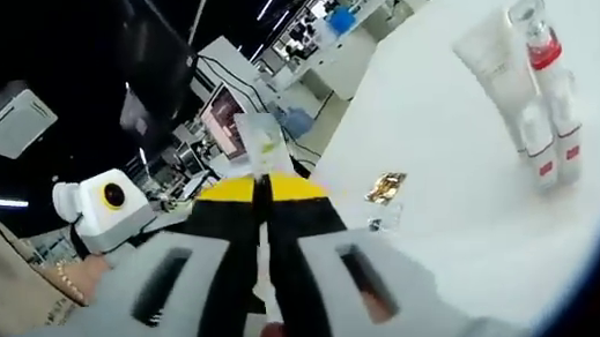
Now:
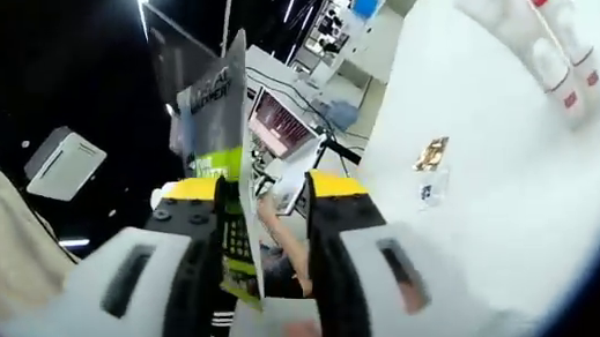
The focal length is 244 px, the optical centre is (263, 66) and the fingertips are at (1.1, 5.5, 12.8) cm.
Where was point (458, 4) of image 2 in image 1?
[454, 45]
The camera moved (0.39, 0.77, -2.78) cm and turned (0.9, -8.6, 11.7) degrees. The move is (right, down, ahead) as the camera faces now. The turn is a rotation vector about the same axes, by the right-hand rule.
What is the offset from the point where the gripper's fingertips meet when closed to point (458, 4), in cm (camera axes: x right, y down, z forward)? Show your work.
Same point in image 1: (454, 45)
Lens distortion: too large to triangulate
Estimated depth ≈ 15.7 cm
Right of the camera ≈ 17.0 cm
Down from the camera ≈ -5.5 cm
Offset = (right, down, depth) - fingertips = (17.0, -5.5, 15.7) - (1.1, 5.5, 12.8) = (15.9, -11.0, 2.9) cm
Would the fingertips close on that exact spot? no
